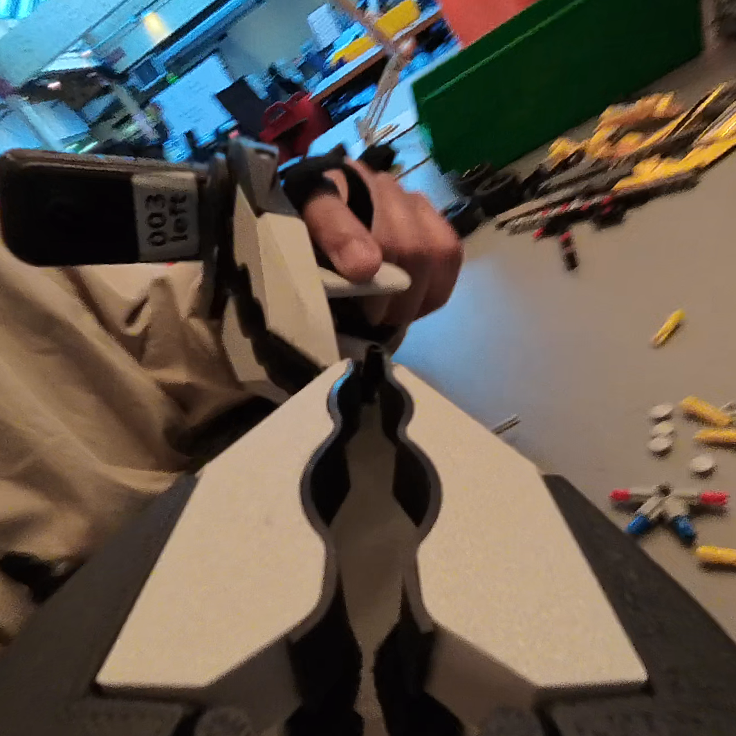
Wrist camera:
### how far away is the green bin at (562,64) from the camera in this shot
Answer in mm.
589 mm.

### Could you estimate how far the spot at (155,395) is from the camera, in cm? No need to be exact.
41 cm.

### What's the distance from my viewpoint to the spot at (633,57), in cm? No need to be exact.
59 cm.

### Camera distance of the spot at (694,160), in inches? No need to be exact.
16 in.

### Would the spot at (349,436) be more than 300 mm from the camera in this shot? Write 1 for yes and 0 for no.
0

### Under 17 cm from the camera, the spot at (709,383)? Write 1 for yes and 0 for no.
0

